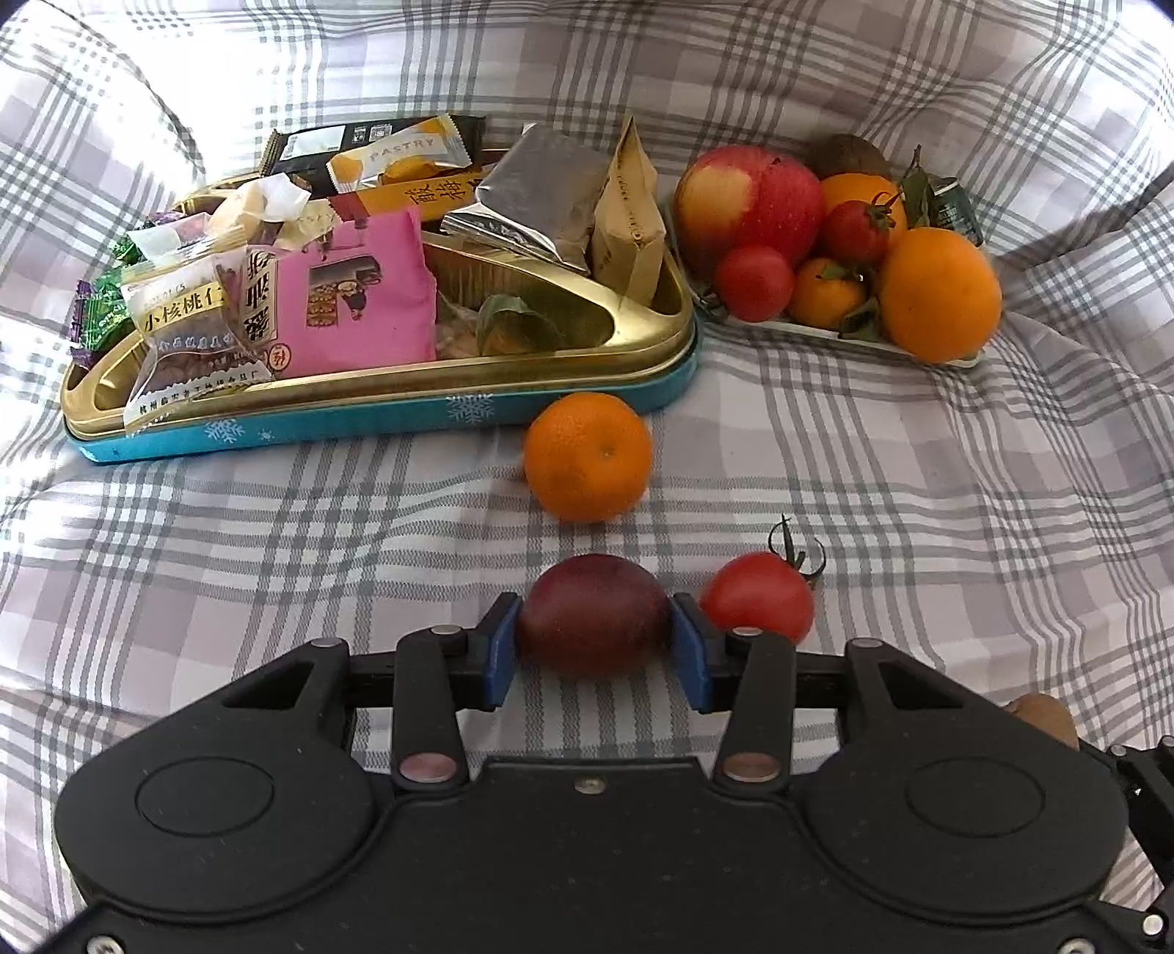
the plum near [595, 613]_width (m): 0.038
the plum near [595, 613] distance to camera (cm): 12.6
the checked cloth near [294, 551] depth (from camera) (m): 0.168
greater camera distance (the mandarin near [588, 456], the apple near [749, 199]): apple
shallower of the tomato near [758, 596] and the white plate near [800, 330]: tomato
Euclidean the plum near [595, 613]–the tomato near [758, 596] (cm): 5.0
